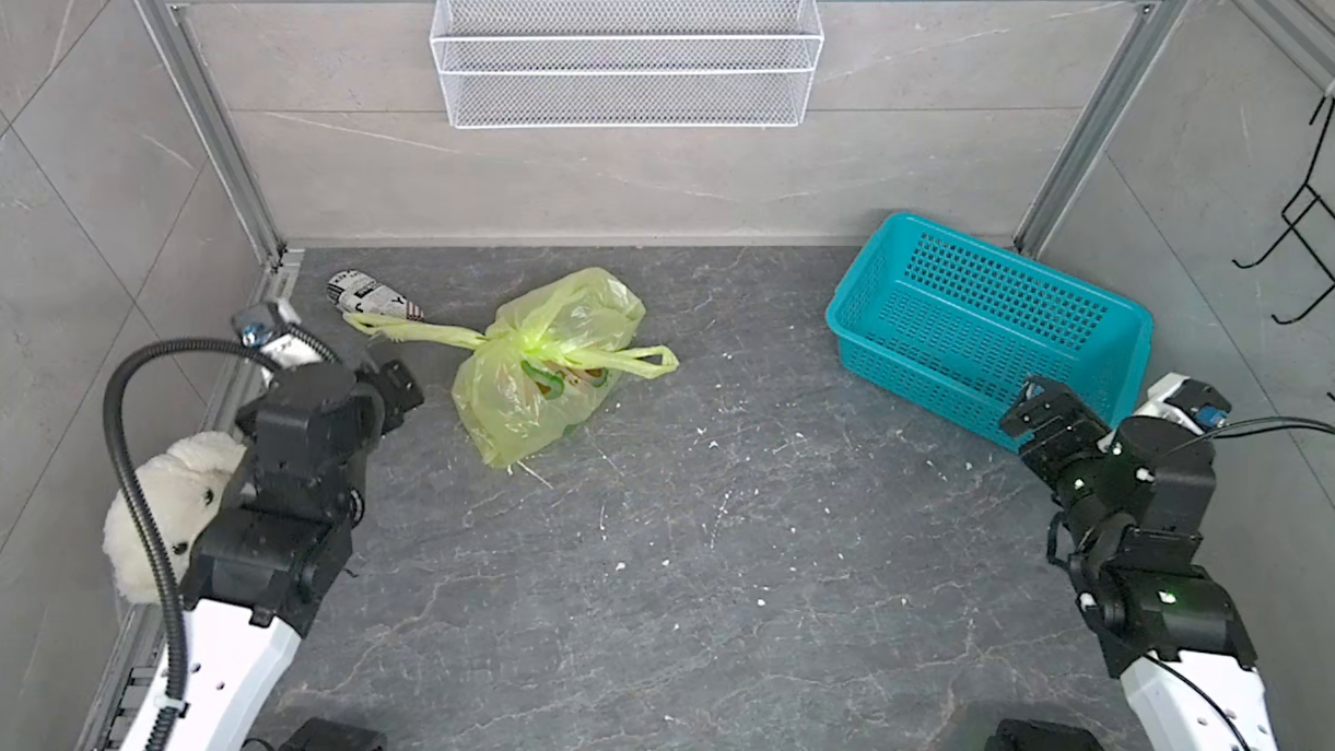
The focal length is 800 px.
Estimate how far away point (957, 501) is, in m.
0.96
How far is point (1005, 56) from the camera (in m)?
1.02
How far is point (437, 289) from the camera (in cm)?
118.5
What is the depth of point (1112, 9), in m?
0.97
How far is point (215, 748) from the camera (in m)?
0.44
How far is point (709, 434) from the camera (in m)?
1.02
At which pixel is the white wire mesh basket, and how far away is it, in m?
(719, 62), 0.901 m
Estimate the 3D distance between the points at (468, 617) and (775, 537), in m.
0.36
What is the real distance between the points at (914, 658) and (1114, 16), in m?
0.80
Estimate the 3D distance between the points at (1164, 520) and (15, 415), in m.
0.97
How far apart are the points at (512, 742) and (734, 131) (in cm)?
79.9
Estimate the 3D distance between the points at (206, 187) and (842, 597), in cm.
97.5
